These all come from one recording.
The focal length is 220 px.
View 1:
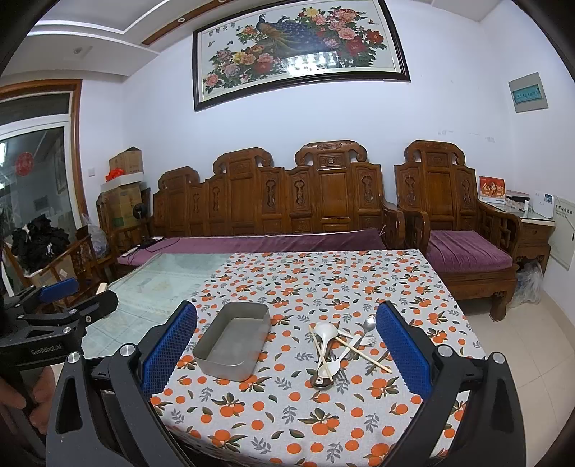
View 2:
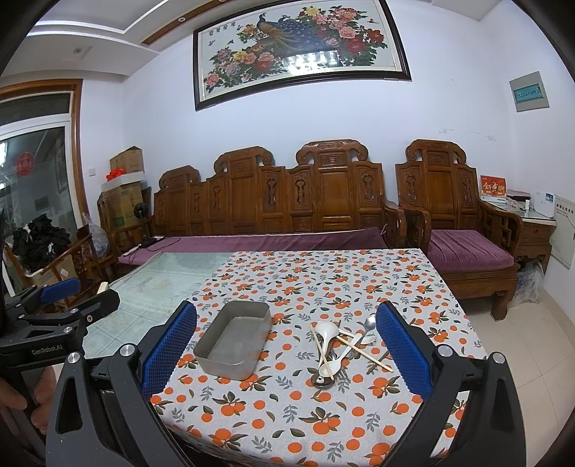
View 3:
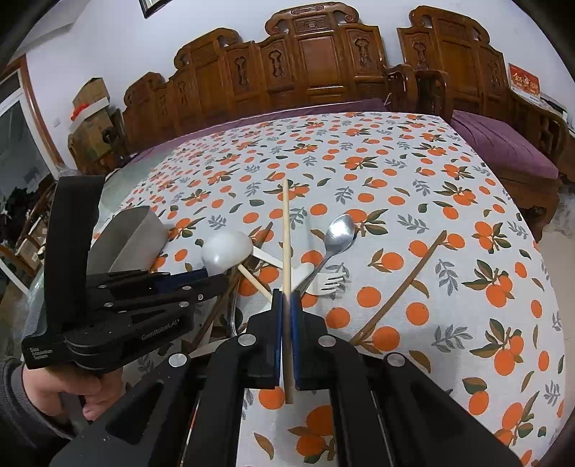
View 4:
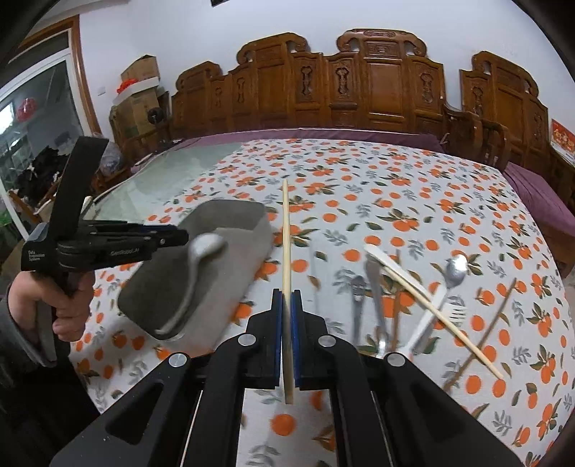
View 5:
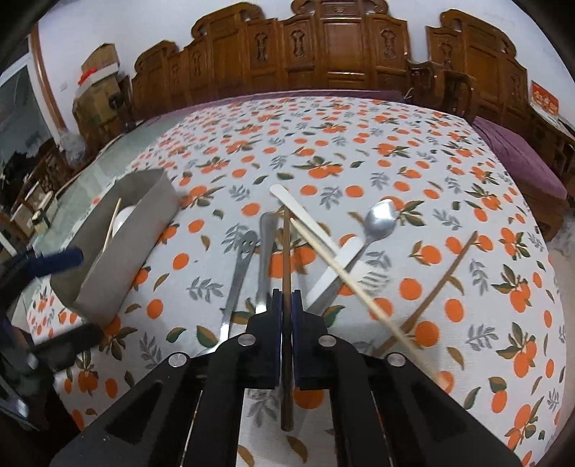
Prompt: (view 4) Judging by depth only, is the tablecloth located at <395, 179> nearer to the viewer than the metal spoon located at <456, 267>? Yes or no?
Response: no

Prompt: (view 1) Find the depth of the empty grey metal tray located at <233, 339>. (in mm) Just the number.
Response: 488

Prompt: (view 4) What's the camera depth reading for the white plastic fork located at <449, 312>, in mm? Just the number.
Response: 182

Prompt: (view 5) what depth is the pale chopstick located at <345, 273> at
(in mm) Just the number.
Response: 173

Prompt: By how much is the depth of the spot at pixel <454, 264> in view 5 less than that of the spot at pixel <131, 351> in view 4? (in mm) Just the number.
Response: 36

